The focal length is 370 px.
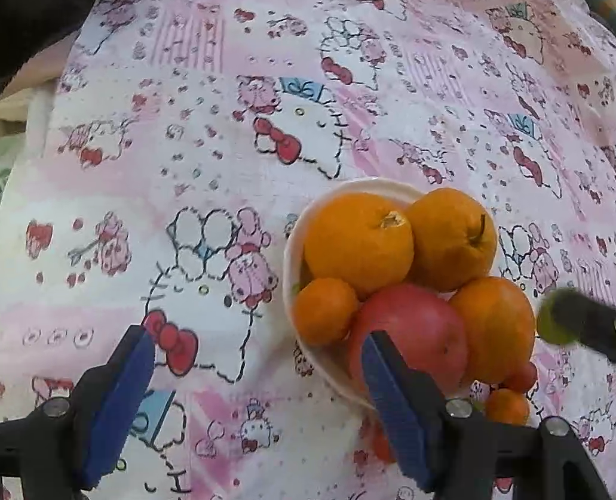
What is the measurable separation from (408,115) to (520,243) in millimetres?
198

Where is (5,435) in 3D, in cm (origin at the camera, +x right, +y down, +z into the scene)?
(-6.7, 4.4, 5.4)

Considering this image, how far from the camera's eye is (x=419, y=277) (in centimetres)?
27.4

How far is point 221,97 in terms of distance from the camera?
34.1cm

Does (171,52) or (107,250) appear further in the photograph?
(171,52)

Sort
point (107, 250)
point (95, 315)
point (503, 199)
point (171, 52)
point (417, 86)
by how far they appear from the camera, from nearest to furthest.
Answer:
point (95, 315), point (107, 250), point (171, 52), point (503, 199), point (417, 86)

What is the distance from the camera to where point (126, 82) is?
313mm

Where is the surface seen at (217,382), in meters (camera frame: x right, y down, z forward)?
(-0.059, 0.090, 0.231)

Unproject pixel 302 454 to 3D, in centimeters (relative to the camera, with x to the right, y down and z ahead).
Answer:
(0.0, 14.4, 23.1)

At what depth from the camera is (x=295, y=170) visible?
1.079 ft

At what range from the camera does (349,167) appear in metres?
0.35

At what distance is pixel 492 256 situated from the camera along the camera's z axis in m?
0.25

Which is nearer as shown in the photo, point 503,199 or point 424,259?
point 424,259

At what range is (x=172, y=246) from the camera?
0.885 ft

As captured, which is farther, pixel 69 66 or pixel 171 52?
pixel 171 52

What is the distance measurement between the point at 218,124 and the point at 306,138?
0.09 m

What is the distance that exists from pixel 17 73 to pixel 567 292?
0.49 m

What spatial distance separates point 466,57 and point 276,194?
1.374ft

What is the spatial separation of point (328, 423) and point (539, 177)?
40.5 cm

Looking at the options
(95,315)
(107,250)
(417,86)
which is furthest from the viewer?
(417,86)

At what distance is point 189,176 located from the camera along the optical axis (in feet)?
0.97

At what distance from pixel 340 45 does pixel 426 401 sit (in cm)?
46.6

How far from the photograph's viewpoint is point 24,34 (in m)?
0.26
